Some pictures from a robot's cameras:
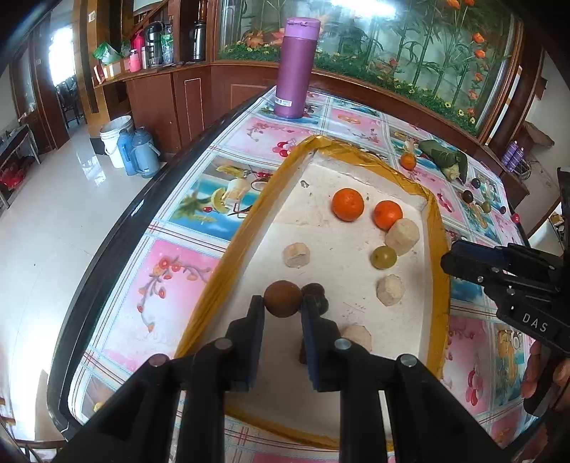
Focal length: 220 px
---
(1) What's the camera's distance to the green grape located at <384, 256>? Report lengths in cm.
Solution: ~19.4 cm
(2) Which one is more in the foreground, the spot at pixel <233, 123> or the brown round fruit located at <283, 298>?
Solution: The brown round fruit located at <283, 298>
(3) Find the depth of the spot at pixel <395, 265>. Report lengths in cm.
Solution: ~21.1 cm
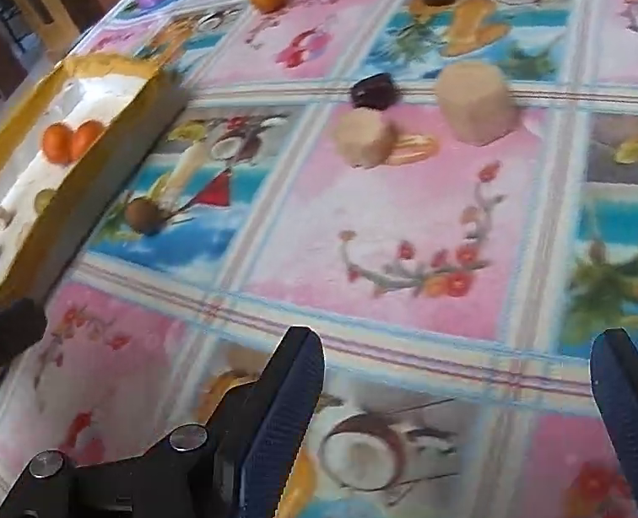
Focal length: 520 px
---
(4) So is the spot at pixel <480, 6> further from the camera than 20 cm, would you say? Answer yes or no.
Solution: Yes
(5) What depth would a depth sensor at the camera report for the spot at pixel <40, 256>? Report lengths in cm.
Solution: ~30.3 cm
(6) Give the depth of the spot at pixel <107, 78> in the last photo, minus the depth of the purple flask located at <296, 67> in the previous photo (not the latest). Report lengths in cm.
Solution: 11.9 cm
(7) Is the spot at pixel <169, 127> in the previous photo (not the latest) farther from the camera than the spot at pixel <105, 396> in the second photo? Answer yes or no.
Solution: Yes
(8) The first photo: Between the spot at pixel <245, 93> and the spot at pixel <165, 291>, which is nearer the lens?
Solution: The spot at pixel <165, 291>
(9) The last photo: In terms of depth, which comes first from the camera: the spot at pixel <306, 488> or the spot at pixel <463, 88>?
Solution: The spot at pixel <306, 488>
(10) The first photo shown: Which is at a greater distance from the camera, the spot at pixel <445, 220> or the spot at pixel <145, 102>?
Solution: The spot at pixel <145, 102>
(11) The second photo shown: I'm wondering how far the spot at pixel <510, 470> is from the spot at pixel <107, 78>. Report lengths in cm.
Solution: ~43.0 cm
